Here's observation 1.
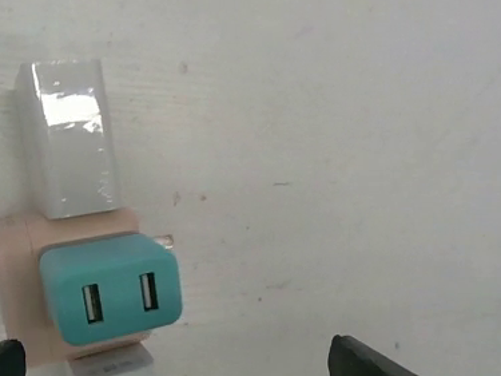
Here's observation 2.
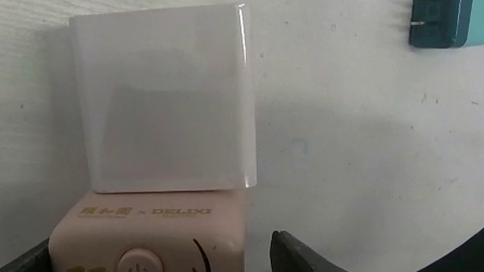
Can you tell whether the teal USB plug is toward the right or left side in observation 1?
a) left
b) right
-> a
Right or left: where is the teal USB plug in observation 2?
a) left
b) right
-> b
